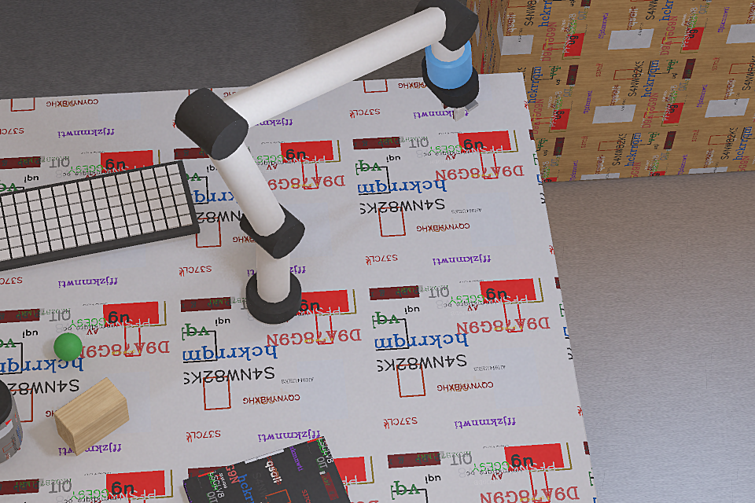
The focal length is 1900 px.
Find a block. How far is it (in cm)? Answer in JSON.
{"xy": [91, 416], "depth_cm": 254.4}
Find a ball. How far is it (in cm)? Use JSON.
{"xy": [68, 346], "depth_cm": 263.1}
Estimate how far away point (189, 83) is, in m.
4.152
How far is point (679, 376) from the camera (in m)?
3.779
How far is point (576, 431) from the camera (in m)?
2.626
